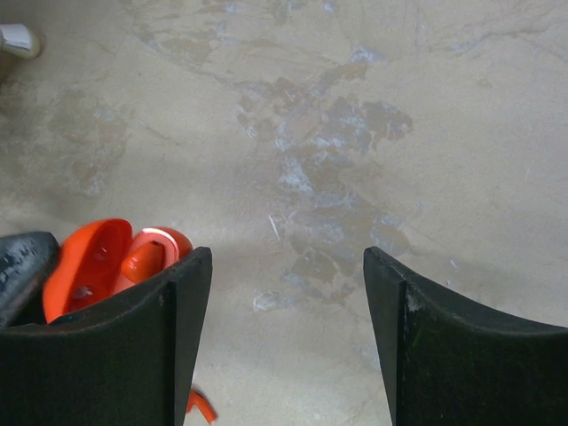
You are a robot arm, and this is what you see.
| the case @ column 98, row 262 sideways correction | 0.07 meters left |
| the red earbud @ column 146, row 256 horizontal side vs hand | Left |
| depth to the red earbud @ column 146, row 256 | 0.12 meters |
